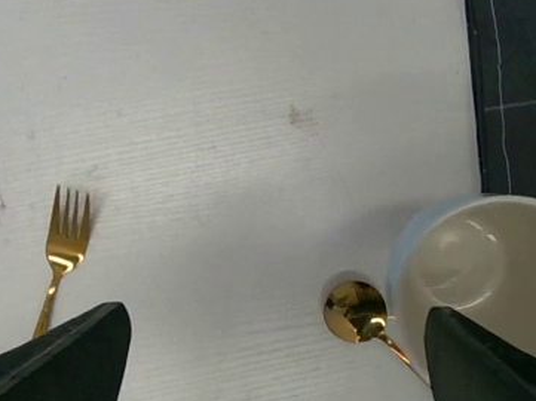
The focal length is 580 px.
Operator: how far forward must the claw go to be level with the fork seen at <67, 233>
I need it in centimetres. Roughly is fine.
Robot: 15 centimetres
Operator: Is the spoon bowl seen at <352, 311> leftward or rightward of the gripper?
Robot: right
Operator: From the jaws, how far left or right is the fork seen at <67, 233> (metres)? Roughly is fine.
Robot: left by 0.14 metres
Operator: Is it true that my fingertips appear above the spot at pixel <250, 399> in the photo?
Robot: yes
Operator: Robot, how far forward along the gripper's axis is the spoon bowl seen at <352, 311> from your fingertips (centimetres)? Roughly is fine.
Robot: 12 centimetres
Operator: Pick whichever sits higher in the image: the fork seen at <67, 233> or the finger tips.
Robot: the fork seen at <67, 233>
